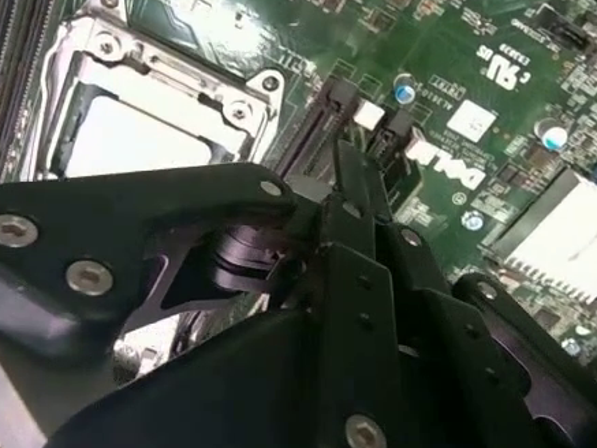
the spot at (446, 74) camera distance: 17.5 centimeters.
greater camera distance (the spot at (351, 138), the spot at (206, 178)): The spot at (351, 138).
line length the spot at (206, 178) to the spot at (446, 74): 10.1 centimeters.
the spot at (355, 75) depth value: 17.6 centimeters.
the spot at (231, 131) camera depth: 18.3 centimeters.
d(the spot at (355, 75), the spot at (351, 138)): 2.1 centimeters.
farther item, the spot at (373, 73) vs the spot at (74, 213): The spot at (373, 73).
